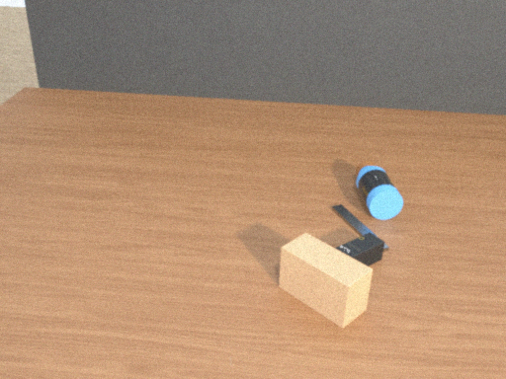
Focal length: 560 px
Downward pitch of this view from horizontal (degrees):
30
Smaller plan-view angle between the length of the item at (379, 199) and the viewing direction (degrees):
7
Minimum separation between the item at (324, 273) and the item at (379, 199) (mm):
145
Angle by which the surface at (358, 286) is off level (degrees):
89
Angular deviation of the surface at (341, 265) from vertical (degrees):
90
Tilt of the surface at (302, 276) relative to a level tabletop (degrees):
90
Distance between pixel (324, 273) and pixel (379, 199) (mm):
204
